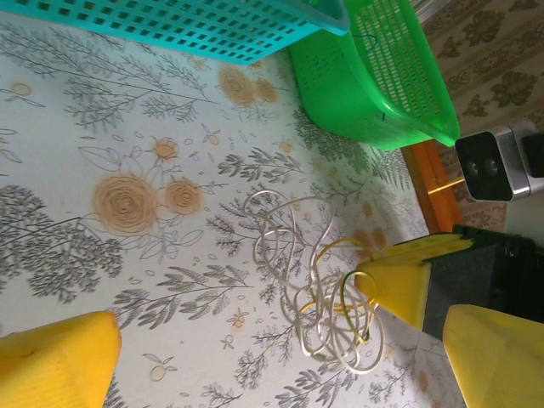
1. Turned upside down by a half turn, would the image show the green basket at (372, 88) in its left half?
yes
2. Would the part of the green basket at (372, 88) survive a crop that discards the left half of the image?
yes
